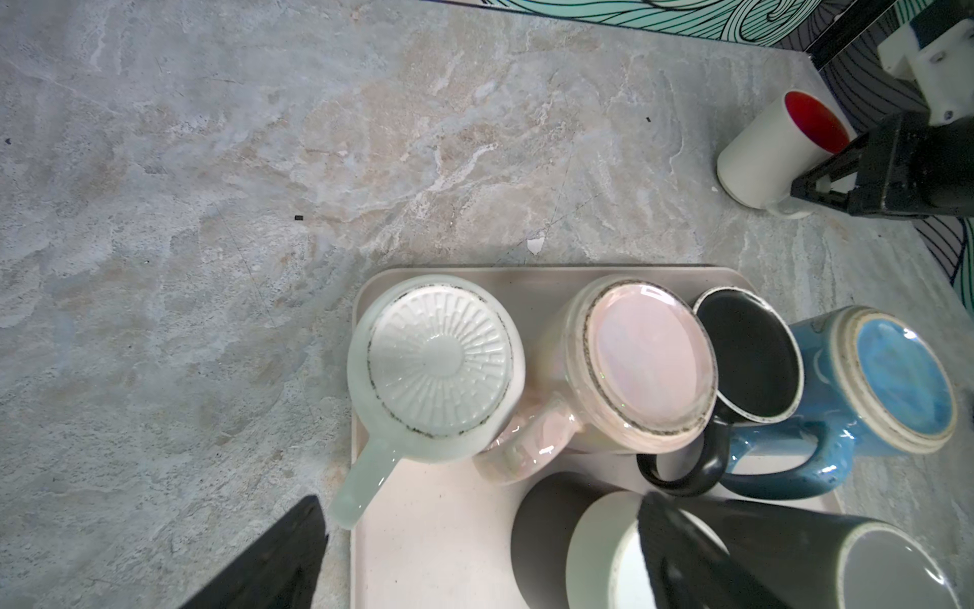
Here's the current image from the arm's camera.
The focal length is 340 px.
Which of the image's two halves, left or right, should you print if you want the pink mug at (x=649, y=359) out of the print?
Answer: Left.
If a tag for the gripper must sit beside it facing the black mug at (x=748, y=353), should it go on the gripper's left or right side?
Answer: Right.
In a horizontally flipped copy of this photo, which side would the pale green mug at (x=437, y=364) be on compared with the pink mug at (x=649, y=359), left or right?
Answer: Right.
Sweeping your eyes across the image from right to left, which do you reach first, the black mug at (x=748, y=353) or the pale green mug at (x=437, y=364)?
Answer: The black mug.
